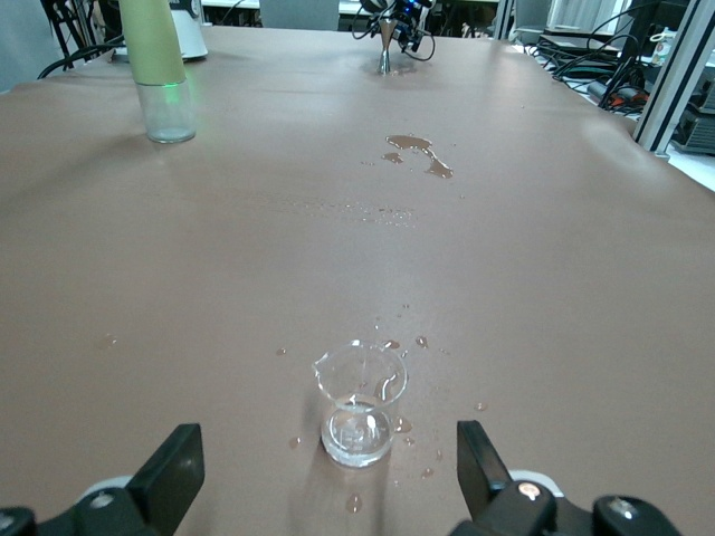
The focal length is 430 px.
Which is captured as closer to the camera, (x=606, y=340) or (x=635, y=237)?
(x=606, y=340)

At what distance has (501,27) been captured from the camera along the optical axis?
64.53 inches

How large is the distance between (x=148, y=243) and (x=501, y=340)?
13.82 inches

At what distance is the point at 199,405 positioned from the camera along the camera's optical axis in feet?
0.943

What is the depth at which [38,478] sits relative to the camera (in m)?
0.245

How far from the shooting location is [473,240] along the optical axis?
0.469 metres

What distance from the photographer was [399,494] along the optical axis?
24.6 centimetres

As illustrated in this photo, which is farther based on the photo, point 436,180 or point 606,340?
point 436,180

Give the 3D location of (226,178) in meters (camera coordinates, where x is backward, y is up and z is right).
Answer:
(-0.566, 0.120, -0.175)

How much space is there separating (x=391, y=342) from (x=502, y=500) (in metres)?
0.241

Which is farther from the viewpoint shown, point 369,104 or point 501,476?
point 369,104

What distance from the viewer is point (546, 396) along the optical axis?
0.305 meters

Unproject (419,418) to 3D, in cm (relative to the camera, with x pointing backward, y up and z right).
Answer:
(-28.7, -9.9, 4.0)

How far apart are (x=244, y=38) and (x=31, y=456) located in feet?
4.895

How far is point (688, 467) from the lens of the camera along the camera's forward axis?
0.267 m

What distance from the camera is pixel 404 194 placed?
21.64 inches

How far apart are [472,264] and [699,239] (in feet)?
0.934

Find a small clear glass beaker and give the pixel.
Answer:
[359,402]
